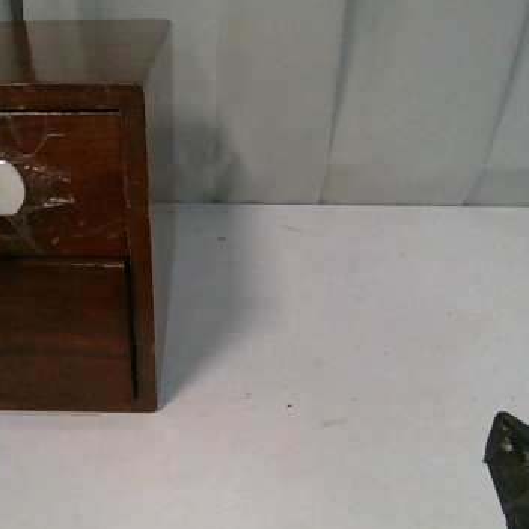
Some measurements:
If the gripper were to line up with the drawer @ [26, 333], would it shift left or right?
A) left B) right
A

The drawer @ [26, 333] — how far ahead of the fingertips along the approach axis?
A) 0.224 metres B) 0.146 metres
A

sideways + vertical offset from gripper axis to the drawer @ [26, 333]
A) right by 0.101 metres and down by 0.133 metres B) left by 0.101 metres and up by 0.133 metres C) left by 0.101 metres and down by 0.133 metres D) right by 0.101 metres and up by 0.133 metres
C

